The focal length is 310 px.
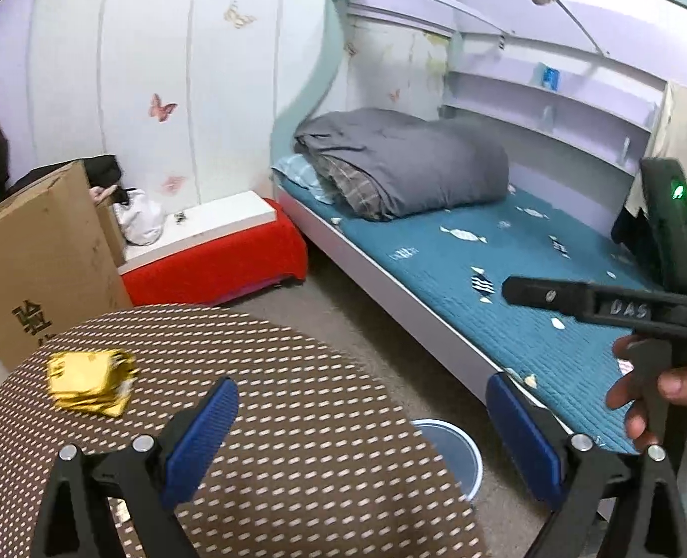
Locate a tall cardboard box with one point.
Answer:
(33,262)

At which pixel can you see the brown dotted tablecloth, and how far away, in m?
(278,367), 0.262 m

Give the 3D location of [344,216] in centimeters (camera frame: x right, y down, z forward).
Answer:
(0.3, -23.1, 112.0)

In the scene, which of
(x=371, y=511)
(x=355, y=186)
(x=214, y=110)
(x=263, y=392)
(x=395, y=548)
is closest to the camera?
(x=395, y=548)

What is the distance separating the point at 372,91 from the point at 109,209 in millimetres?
1394

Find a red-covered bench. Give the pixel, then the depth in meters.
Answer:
(218, 262), 1.153 meters

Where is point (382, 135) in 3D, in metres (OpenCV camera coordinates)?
(0.152, -0.590, 1.165)

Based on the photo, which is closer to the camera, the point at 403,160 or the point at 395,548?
the point at 395,548

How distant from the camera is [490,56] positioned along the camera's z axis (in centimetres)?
132.1

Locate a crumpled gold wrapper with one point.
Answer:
(90, 381)

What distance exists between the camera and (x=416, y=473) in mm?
184

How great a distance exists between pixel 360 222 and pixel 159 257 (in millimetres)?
777

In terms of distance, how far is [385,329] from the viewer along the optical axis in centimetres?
125.5

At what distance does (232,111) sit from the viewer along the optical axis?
117.2cm

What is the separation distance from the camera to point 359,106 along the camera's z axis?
1.49 meters

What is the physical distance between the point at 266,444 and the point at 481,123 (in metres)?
1.97

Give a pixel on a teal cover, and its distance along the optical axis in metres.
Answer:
(446, 269), 0.874 metres

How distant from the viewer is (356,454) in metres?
0.20

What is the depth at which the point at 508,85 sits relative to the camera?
129.5 centimetres

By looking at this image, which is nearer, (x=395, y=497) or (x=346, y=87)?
(x=395, y=497)

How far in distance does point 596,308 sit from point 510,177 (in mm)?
1812

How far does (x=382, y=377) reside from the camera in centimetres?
107.1
